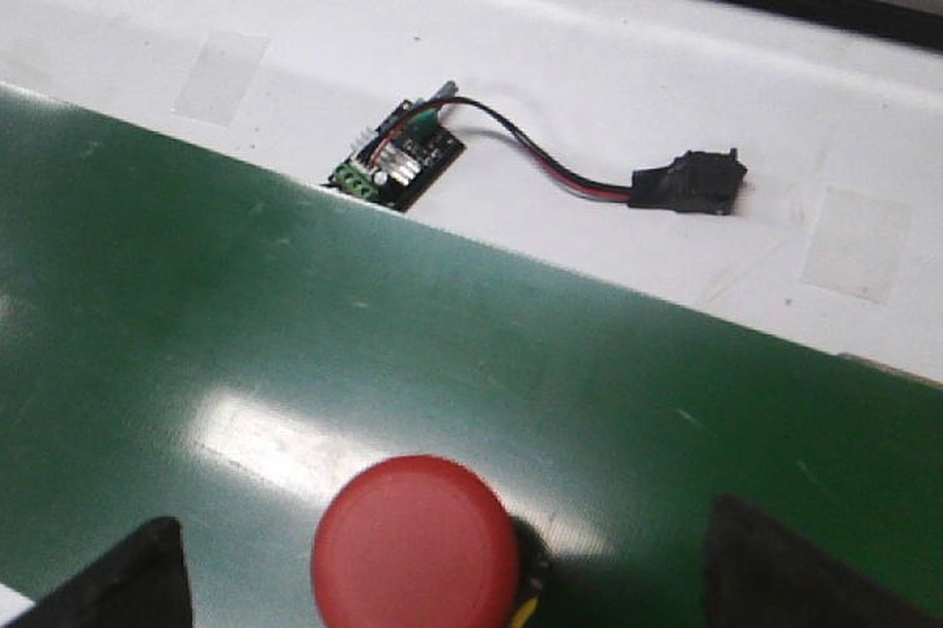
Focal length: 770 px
Q: To get the small circuit board at (396, 160) to the red button, which way does it have to go in the frame: down or up?
A: down
Q: does moving the red button to the small circuit board at (396, 160) mean bringing it closer to the camera or farther from the camera?
A: farther
Q: Should the robot move its gripper left or right to get away from the small circuit board at (396, 160)?
A: right
